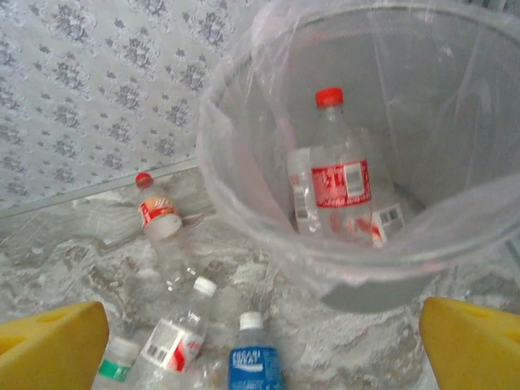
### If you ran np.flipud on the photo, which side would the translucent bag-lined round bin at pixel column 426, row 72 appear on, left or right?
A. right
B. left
A.

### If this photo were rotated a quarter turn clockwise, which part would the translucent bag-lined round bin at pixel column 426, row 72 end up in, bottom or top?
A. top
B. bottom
B.

